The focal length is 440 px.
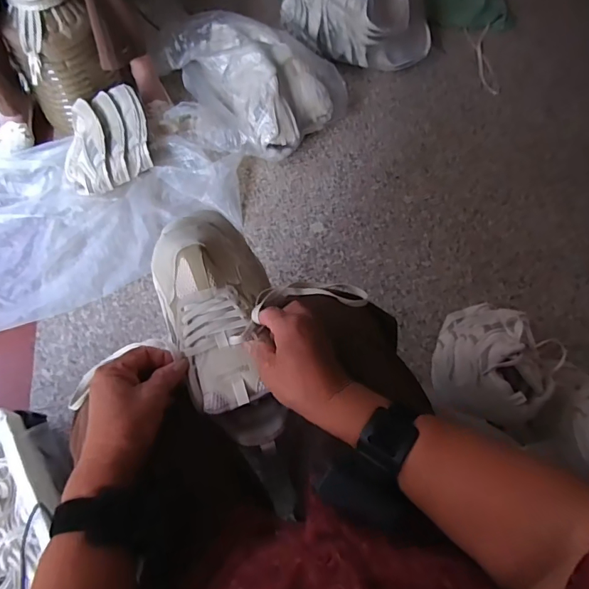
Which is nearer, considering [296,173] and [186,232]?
[186,232]

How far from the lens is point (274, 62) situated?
1058 millimetres

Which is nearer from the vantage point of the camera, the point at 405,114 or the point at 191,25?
the point at 191,25

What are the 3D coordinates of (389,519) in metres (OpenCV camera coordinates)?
(0.070, 0.164, 0.340)

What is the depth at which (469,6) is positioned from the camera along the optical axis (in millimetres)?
1488

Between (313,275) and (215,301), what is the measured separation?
558mm

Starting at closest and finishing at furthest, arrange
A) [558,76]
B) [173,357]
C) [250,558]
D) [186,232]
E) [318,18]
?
[250,558], [173,357], [186,232], [318,18], [558,76]

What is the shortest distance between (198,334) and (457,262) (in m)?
0.757

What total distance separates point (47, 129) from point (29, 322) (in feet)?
1.776

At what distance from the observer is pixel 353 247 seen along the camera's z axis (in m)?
1.039

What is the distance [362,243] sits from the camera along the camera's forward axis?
1.043m

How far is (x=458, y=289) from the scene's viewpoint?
1.001m

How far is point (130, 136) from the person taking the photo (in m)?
0.998

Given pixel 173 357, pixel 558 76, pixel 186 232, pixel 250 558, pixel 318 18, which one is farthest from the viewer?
pixel 558 76

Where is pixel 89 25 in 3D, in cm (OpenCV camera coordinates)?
(-43.8, -57.6, 90.4)

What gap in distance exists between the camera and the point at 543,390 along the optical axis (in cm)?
68.1

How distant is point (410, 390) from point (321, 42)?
1.152 metres

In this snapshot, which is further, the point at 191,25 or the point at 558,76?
the point at 558,76

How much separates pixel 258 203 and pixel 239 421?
2.303 feet

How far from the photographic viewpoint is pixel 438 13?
4.860ft

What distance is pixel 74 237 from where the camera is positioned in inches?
38.93

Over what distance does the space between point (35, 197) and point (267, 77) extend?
2.018 ft

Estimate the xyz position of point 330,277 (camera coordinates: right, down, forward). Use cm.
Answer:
(8.1, -4.0, 100.2)
